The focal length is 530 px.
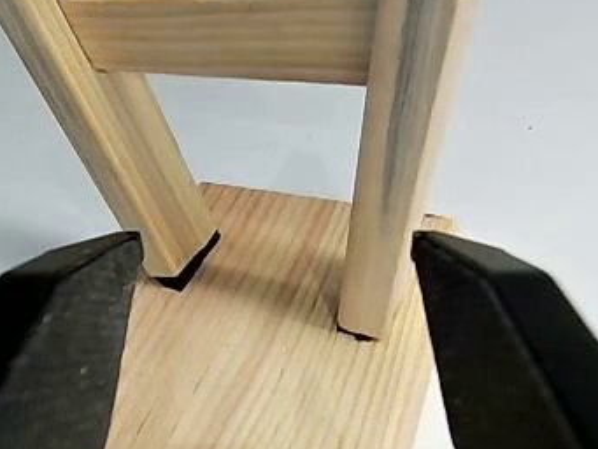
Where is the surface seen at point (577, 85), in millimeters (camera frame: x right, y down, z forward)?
(156, -78, 300)

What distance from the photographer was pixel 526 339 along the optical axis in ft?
0.21

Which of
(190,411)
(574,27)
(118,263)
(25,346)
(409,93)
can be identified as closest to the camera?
(25,346)

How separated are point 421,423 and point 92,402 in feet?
0.46

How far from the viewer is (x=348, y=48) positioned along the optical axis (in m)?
0.14

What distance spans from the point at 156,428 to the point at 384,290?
0.10 metres

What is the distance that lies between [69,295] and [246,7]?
105 millimetres

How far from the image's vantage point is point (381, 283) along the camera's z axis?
0.578 feet

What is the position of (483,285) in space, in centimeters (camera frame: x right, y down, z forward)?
(2.6, 0.9, 7.6)

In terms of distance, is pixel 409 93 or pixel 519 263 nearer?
pixel 519 263

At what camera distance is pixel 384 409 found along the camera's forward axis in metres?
0.18

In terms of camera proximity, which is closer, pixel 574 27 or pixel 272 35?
pixel 272 35

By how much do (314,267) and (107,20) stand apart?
0.12m

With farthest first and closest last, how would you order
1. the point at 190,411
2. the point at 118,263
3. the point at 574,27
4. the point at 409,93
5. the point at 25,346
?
1. the point at 574,27
2. the point at 190,411
3. the point at 409,93
4. the point at 118,263
5. the point at 25,346

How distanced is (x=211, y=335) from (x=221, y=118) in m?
0.19

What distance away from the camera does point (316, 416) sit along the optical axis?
0.18 m

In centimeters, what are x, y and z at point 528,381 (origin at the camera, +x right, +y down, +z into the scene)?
(2.7, 1.8, 6.2)

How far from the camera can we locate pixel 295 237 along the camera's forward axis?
0.24 metres

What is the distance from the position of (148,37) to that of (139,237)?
94 millimetres

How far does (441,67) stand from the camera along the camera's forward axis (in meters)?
0.13

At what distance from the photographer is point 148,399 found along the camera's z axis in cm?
20.0

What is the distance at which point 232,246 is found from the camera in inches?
9.65

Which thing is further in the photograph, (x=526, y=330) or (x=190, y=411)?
(x=190, y=411)
